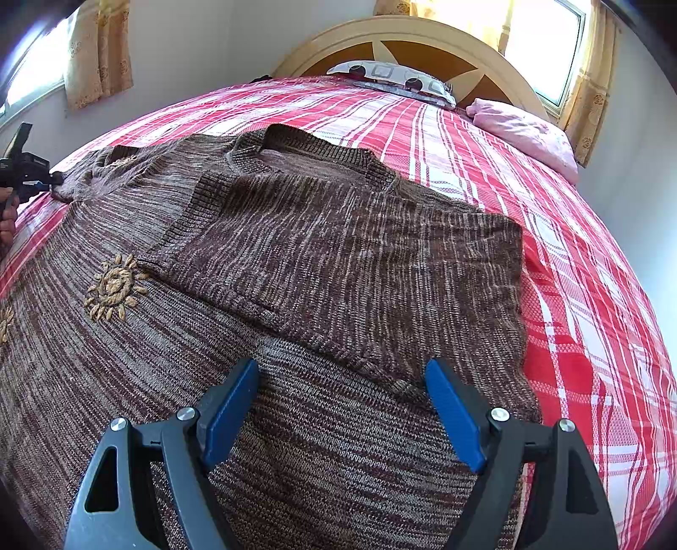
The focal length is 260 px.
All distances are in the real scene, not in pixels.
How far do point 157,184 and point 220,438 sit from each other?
0.246 meters

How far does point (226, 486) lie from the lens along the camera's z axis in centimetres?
6.9

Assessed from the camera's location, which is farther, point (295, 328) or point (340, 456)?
point (295, 328)

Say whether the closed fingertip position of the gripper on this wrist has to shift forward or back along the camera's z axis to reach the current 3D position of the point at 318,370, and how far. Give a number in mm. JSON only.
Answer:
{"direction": "back", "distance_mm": 22}

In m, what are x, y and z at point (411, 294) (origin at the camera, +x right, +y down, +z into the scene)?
(0.038, 0.002, 0.139)

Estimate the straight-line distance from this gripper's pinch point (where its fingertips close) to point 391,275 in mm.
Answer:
56

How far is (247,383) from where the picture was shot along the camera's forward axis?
0.296ft

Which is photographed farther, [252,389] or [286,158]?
[286,158]

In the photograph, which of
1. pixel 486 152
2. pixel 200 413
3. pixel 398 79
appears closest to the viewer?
pixel 200 413

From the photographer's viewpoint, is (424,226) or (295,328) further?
(424,226)

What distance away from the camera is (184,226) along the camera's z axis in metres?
0.155

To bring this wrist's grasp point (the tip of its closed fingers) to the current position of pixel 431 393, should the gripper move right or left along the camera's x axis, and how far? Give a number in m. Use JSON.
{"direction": "right", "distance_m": 0.035}

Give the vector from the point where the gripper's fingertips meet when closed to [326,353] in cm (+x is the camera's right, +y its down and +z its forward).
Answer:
(-0.8, -0.9, -1.7)

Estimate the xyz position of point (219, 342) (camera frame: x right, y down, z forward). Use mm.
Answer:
(-57, 24, 111)

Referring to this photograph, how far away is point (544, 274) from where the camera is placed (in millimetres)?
193

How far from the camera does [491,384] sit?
0.101 m

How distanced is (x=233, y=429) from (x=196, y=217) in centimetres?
14.7

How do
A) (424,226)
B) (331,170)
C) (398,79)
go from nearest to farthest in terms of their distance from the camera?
(424,226), (331,170), (398,79)

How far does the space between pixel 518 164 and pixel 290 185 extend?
2.069 feet

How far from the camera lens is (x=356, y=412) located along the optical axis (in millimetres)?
96

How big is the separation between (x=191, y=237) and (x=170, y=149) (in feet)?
0.658

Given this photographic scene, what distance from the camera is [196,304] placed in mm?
122

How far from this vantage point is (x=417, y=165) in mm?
290

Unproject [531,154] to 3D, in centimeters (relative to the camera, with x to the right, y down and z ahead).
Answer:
(77.7, -56.2, 74.7)

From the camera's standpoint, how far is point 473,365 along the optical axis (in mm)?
110

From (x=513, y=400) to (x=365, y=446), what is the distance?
0.233ft

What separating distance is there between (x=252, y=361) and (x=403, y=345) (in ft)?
0.221
